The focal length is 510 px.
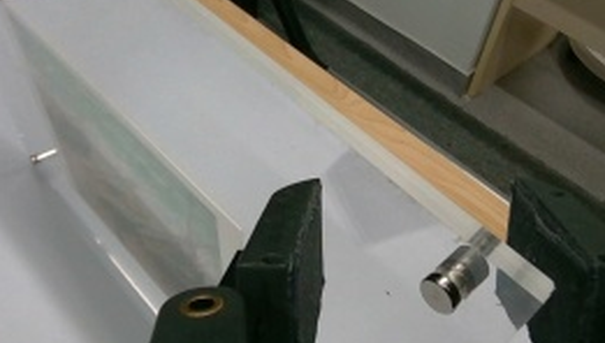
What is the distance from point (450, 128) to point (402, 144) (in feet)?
3.339

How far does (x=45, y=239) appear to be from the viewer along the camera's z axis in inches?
14.08

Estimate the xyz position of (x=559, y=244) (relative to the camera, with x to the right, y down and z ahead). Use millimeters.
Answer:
(41, 12, 76)

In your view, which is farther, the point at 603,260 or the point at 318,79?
the point at 318,79

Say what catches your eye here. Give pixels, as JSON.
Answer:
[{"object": "silver stud", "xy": [453, 279]}]

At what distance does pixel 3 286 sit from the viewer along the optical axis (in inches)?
13.09

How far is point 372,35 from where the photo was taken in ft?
5.533

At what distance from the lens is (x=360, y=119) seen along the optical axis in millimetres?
495

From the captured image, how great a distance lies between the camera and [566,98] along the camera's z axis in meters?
1.577

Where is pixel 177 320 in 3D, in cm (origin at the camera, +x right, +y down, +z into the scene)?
(-1.6, 1.9, 6.6)

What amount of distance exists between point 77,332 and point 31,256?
2.67 inches

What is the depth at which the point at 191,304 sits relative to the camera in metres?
0.070

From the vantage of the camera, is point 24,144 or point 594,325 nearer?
point 594,325

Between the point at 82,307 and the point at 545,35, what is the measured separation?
1.793 metres

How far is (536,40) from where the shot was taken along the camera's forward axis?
5.434 feet

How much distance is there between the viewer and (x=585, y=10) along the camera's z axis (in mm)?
1174

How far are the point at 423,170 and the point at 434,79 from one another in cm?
120.3

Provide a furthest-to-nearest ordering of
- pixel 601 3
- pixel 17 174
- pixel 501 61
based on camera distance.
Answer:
pixel 501 61 → pixel 601 3 → pixel 17 174
